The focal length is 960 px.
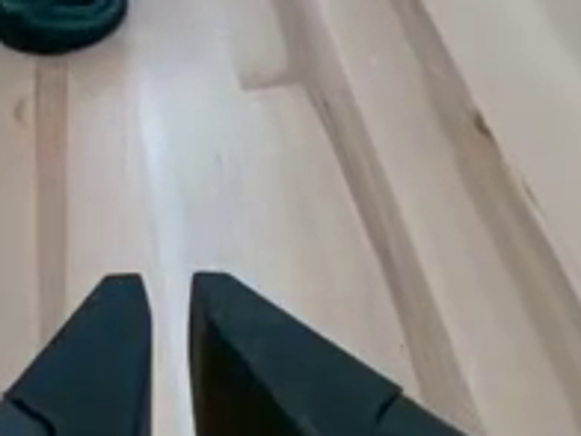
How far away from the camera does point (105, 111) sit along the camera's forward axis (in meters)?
0.400

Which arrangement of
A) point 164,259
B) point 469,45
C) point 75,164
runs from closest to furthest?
point 164,259 < point 75,164 < point 469,45

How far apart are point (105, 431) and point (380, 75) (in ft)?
1.177

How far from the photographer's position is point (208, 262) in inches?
13.67

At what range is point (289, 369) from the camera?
82 millimetres

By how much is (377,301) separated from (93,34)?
185mm

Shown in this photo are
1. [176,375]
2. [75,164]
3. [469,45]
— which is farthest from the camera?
[469,45]

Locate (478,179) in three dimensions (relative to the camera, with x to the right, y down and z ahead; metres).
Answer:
(0.066, -0.015, 0.375)

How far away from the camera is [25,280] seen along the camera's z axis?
34.0 cm

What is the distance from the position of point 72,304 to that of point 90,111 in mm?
101

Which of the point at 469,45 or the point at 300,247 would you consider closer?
the point at 300,247

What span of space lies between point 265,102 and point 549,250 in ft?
0.403

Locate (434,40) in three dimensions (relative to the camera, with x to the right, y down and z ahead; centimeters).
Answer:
(5.9, -7.6, 43.0)

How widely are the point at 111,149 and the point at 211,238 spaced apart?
0.208ft

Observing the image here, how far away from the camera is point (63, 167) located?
379mm

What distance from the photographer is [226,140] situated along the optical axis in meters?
0.390

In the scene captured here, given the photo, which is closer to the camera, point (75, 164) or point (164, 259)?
point (164, 259)

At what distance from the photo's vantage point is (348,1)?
0.449 metres

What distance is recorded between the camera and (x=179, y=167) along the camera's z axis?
14.93 inches

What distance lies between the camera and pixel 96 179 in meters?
0.375

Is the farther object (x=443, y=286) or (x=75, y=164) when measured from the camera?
(x=75, y=164)

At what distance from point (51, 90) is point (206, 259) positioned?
11.8cm

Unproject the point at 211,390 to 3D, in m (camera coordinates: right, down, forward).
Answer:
(-0.008, 0.017, 0.097)
